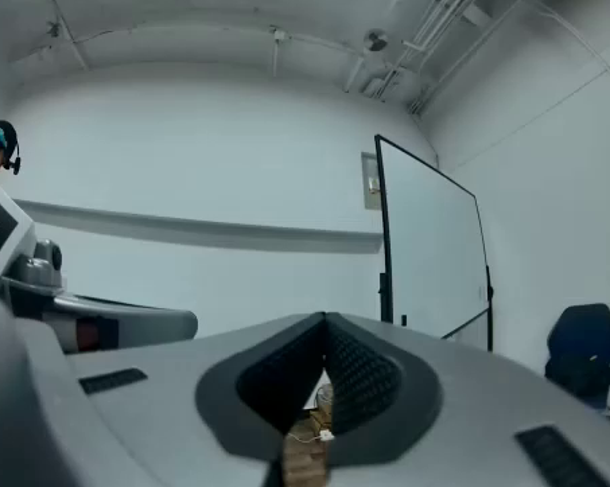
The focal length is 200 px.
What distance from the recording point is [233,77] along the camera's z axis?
1435mm

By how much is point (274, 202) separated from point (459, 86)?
2.154 m

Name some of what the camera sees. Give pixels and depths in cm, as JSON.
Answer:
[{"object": "whiteboard", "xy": [434, 252], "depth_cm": 81.6}]

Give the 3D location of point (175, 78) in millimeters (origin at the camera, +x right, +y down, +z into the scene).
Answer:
(-1203, -1393, 1303)

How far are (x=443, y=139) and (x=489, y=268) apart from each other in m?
1.369

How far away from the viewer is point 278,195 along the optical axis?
1.375 m

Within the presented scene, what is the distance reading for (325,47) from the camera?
51.03 inches

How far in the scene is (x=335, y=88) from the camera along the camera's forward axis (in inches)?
66.62

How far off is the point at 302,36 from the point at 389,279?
1.875 m

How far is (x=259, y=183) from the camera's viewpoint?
135.7 centimetres

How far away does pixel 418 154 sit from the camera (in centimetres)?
180.1

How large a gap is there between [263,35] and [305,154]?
1.152 metres

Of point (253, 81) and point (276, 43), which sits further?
point (253, 81)

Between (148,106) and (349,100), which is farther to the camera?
(349,100)

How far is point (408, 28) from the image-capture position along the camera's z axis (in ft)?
3.323

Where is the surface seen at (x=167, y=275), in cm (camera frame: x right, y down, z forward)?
(-86.6, 22.0, 119.1)

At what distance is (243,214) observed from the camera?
129.8cm
